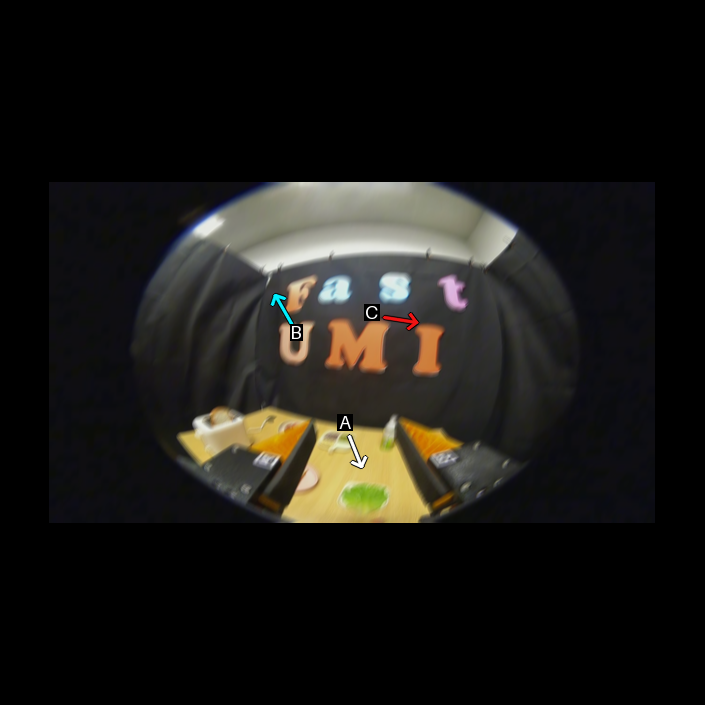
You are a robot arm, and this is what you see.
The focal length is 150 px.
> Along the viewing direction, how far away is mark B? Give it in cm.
114.1 cm
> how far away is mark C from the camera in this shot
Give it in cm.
83.8 cm
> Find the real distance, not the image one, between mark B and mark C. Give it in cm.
118.5 cm
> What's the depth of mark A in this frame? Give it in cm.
44.0 cm
